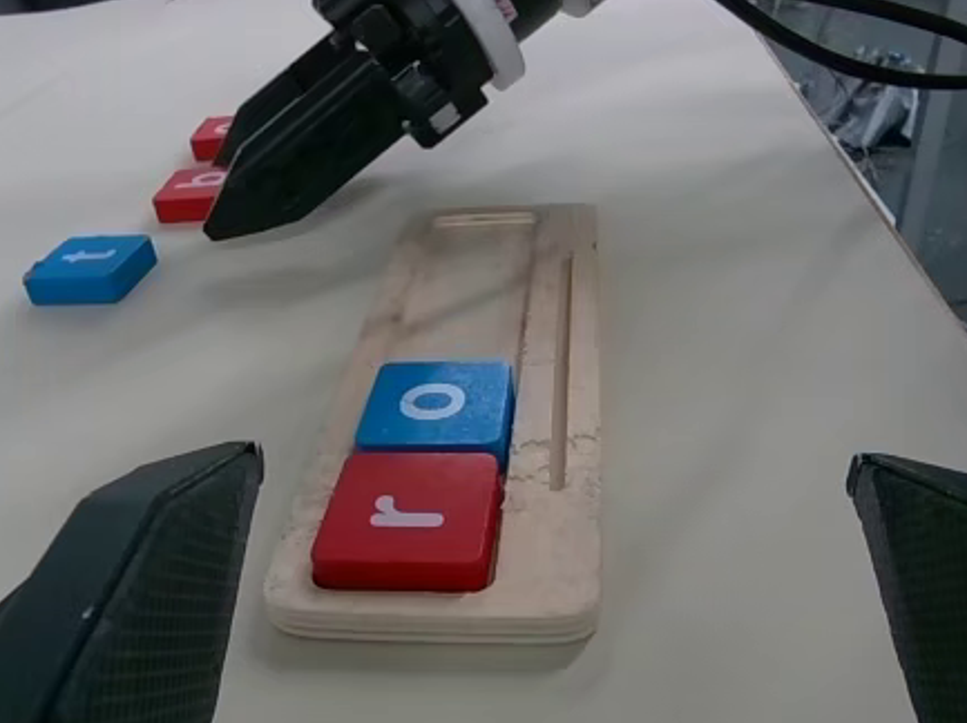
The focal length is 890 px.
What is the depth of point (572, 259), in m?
0.241
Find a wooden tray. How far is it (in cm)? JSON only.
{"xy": [492, 280], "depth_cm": 24.1}
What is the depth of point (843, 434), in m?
0.183
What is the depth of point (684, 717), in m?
0.134
